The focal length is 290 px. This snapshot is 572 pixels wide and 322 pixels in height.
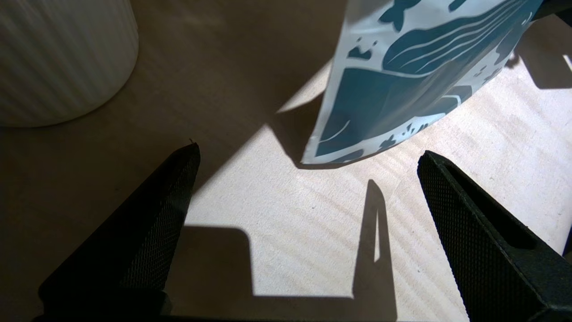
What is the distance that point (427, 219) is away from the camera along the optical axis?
162 mm

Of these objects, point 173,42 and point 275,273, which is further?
point 173,42

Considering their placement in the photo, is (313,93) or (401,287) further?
(313,93)

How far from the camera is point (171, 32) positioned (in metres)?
0.163

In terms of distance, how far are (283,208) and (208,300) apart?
0.173 feet

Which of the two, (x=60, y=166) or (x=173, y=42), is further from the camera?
(x=173, y=42)

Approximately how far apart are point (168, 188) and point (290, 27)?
13.4cm

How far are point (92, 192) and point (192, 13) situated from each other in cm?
11.4

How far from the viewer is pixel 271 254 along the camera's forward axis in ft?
0.443

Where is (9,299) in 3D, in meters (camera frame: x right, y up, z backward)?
(-0.107, -0.052, -0.110)

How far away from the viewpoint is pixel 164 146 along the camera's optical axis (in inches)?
5.58

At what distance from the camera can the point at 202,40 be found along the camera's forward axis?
166 mm

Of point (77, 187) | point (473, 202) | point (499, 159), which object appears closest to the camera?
point (473, 202)

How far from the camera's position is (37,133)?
13.1cm

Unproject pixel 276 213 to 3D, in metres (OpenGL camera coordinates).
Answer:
(-0.005, -0.024, -0.142)

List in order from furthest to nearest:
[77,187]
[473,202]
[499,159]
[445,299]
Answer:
[499,159]
[445,299]
[77,187]
[473,202]

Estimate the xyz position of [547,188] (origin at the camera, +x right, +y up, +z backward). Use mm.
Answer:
(176, -17, -195)

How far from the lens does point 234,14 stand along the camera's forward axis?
0.580 ft

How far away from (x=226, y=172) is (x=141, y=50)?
0.272 ft

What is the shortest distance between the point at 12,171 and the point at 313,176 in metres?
0.135

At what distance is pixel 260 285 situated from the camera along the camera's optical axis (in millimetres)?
130

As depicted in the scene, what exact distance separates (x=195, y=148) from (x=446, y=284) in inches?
5.68

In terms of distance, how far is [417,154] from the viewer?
17.4 cm
